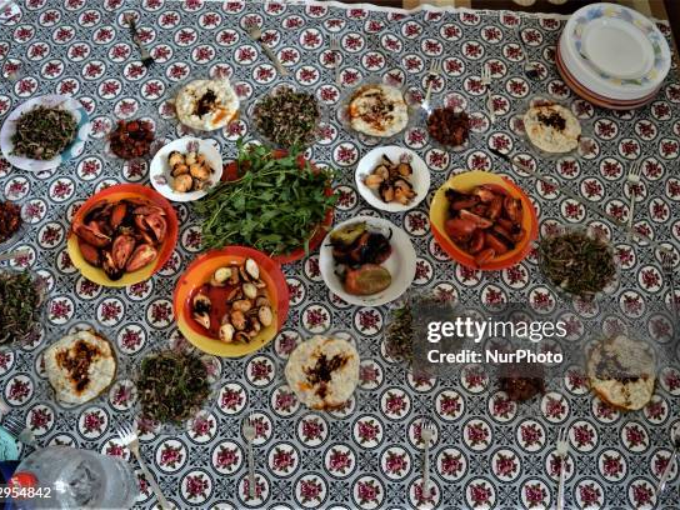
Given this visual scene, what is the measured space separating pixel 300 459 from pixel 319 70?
4.14ft

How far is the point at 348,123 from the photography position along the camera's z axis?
199 cm

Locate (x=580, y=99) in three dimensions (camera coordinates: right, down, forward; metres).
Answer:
(0.81, -0.53, 2.06)

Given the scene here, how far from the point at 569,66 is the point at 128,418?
1.75 meters

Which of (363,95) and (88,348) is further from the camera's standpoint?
(363,95)

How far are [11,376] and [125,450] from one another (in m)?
0.38

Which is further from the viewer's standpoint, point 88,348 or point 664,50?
point 664,50

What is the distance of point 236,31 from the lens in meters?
2.15

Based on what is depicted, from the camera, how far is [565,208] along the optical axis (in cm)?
190

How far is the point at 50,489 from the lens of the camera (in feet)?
4.55

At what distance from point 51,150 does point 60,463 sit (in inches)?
38.1

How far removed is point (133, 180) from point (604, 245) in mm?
1461

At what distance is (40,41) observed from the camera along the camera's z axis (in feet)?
6.95

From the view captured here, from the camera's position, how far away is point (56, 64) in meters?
2.09

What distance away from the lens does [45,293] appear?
1.76m

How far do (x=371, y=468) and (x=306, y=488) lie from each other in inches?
6.9

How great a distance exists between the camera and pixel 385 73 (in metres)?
2.09

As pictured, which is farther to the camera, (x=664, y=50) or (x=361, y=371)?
(x=664, y=50)

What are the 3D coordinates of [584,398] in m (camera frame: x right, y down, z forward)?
(0.67, 0.39, 1.67)

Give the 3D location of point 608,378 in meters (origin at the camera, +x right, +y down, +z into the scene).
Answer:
(0.74, 0.34, 1.67)

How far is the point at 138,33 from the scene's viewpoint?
6.99ft
